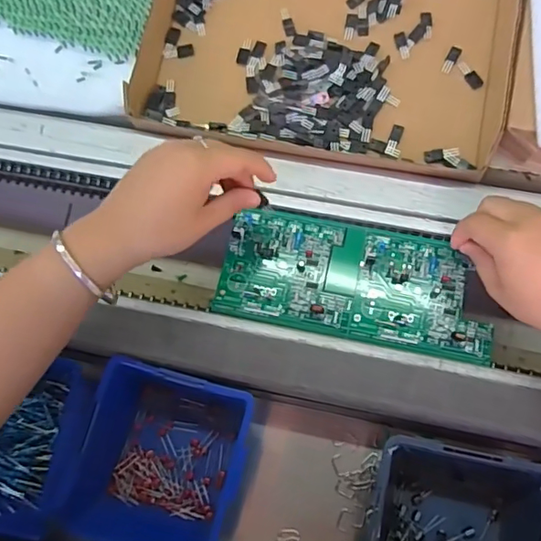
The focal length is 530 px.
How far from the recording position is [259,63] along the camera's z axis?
0.492 m

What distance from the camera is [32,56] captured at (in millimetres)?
516

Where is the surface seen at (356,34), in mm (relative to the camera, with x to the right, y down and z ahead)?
(81, -219, 493)

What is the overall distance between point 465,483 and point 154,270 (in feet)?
1.168

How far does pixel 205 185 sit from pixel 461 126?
0.823 ft

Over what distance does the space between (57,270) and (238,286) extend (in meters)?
0.143

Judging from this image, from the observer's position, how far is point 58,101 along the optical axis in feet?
1.637

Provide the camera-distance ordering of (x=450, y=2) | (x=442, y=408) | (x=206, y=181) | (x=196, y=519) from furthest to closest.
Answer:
(x=450, y=2) > (x=196, y=519) > (x=442, y=408) > (x=206, y=181)

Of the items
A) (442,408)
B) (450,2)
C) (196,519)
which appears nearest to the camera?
(442,408)

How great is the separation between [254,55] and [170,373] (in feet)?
0.989

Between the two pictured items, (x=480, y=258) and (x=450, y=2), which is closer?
(x=480, y=258)

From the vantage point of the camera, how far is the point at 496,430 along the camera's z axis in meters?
0.377

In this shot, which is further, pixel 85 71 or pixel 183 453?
pixel 85 71

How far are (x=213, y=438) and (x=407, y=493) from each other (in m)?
0.163

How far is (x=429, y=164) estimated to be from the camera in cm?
45.0

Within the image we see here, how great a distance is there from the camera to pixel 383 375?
1.267ft

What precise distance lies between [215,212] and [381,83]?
0.215 m

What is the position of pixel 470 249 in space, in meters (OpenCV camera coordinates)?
(0.153, -0.016, 0.401)

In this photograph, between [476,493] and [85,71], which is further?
[85,71]

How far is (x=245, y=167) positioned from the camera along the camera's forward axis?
36.2cm

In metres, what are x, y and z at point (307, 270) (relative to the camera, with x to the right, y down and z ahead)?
(0.031, 0.001, 0.433)

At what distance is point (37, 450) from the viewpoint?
437 mm

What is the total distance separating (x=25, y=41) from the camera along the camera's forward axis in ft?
1.716
